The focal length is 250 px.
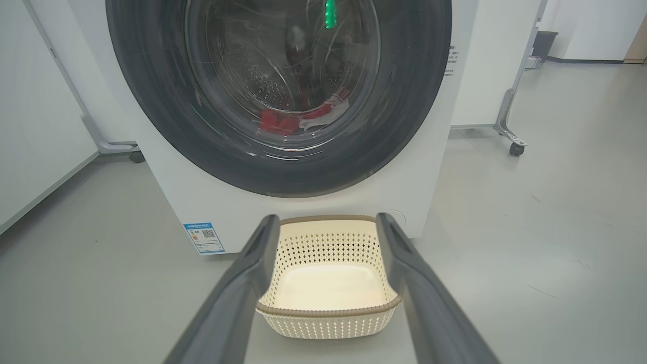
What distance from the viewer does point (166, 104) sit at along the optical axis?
371 millimetres

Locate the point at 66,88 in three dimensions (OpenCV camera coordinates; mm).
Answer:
(-967, -403, 878)

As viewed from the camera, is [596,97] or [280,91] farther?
[596,97]

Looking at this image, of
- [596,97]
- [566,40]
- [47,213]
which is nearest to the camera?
[47,213]

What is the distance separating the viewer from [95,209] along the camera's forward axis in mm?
833

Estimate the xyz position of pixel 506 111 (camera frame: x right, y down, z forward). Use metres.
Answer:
(0.800, -0.366, 1.064)

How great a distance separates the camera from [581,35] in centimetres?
218.2

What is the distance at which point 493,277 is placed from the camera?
22.45 inches

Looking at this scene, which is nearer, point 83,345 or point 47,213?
point 83,345

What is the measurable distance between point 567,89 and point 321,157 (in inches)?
94.07

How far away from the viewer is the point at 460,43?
14.35 inches

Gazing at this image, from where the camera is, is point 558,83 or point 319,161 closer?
point 319,161

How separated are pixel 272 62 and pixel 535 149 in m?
1.190

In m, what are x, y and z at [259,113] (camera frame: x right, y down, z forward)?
(-0.122, -0.153, 0.465)

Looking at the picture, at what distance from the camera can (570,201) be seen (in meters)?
0.772

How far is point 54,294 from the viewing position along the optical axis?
0.566m

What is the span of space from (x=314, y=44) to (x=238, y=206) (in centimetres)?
34.2

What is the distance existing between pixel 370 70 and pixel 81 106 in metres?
1.179

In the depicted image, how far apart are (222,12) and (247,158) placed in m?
0.224

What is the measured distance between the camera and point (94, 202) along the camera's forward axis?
862 mm

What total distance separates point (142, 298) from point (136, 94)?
46.1cm

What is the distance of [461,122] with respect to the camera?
1.093 m

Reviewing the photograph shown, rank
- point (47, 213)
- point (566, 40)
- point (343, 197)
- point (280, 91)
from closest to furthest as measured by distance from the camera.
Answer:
1. point (280, 91)
2. point (343, 197)
3. point (47, 213)
4. point (566, 40)
